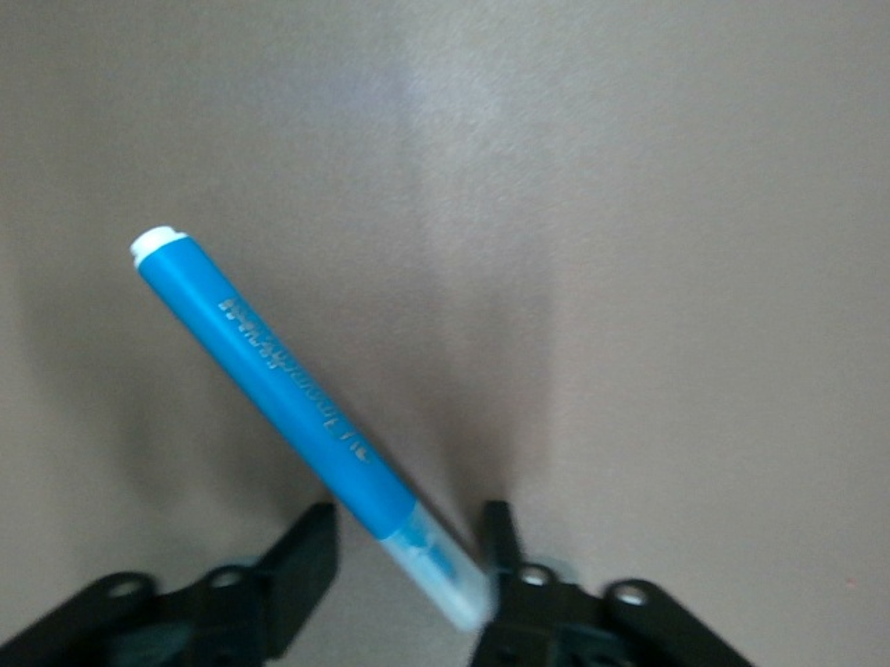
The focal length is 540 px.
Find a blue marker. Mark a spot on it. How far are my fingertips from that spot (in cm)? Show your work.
Where the fingertips would meet: pixel (413, 531), depth ≈ 16.4 cm
Blue marker: pixel (299, 409), depth ≈ 12.5 cm
Forward = object depth - fingertip depth = 12.5 - 16.4 = -3.9 cm
Right of the fingertips ≈ -2.4 cm
Down from the fingertips ≈ -4.3 cm
Total distance = √(forward² + right² + down²) = √((-3.9)² + (-2.4)² + (-4.3)²) = 6.3 cm
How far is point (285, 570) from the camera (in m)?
0.120
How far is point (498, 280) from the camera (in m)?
0.142
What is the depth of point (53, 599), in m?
0.144
